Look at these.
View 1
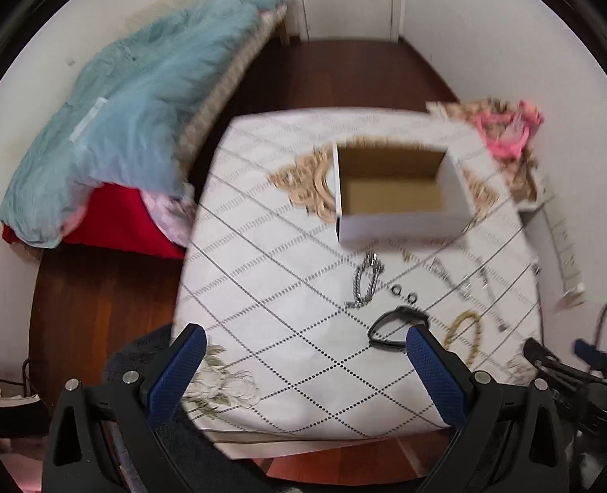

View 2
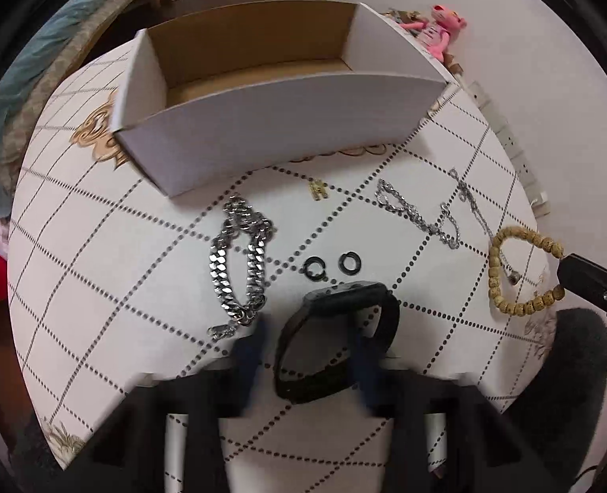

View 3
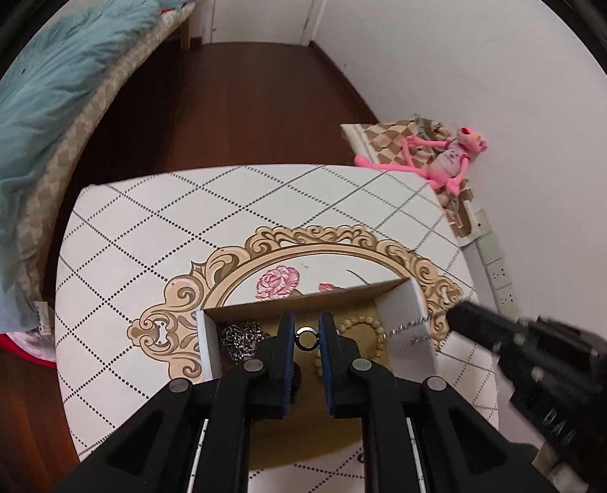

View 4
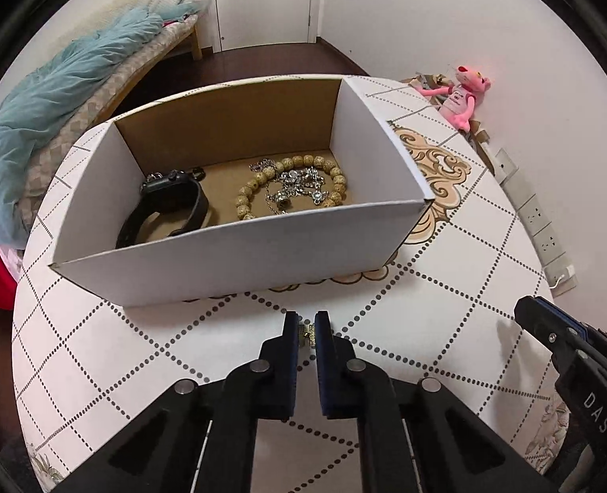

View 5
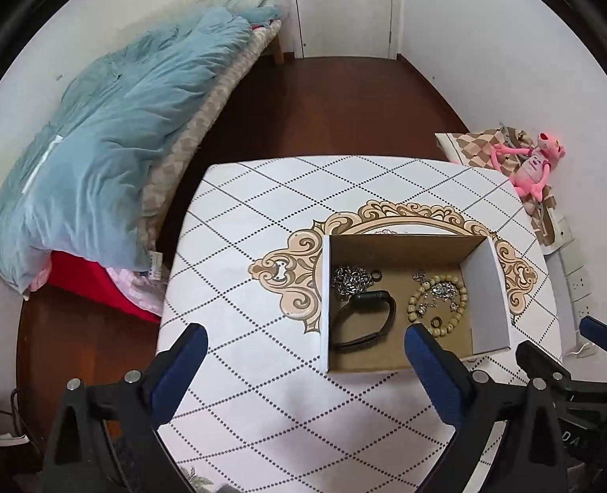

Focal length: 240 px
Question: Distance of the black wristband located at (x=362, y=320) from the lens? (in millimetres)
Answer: About 243 mm.

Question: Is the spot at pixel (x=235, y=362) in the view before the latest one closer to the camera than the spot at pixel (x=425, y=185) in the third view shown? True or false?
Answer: True.

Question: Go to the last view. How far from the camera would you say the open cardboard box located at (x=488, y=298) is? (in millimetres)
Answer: About 193 mm.

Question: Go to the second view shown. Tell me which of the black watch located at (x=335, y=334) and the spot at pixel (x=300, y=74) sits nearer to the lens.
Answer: The black watch located at (x=335, y=334).

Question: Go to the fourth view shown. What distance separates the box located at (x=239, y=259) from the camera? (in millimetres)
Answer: About 98 mm.

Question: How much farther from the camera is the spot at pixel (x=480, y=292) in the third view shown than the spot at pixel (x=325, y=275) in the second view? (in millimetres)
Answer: 524 mm.

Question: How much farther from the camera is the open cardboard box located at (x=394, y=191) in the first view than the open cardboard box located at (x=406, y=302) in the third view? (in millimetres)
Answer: 148 mm.

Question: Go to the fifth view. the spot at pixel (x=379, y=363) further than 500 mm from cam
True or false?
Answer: False.

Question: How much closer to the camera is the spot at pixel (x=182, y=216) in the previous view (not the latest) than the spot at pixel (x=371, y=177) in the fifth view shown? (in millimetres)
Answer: 177 mm.

